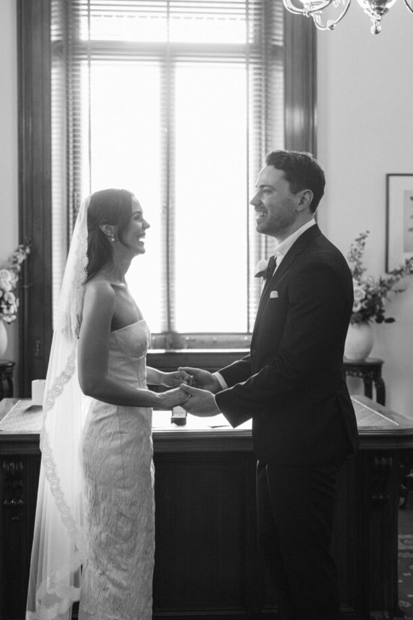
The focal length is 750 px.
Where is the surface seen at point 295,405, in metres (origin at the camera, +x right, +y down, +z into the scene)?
(0.27, 0.30, 2.32)

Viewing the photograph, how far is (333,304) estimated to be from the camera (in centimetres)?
228

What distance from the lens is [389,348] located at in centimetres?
584

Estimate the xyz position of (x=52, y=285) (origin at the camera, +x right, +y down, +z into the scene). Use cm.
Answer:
(-116, -18, 562)

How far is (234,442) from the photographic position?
299 cm

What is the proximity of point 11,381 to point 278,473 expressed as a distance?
337cm

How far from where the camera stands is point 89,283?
249cm

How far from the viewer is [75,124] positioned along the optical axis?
18.7ft

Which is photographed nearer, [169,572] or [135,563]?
[135,563]

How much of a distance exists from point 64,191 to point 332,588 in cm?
408

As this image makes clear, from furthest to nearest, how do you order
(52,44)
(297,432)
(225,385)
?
1. (52,44)
2. (225,385)
3. (297,432)

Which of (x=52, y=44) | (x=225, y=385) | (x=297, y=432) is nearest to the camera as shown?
(x=297, y=432)

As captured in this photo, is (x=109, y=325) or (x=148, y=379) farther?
(x=148, y=379)

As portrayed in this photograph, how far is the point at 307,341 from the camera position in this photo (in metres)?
2.26

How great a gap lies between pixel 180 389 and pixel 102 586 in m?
0.69

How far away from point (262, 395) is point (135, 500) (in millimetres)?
560

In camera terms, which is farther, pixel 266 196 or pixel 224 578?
pixel 224 578

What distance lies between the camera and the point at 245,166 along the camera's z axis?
5841 mm

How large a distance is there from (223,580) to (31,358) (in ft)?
9.74

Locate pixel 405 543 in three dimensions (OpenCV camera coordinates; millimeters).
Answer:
(1157, 1356, 4352)

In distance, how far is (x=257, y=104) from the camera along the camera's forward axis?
583 cm

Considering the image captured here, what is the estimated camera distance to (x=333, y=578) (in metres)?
2.34

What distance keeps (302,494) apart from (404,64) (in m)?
4.38
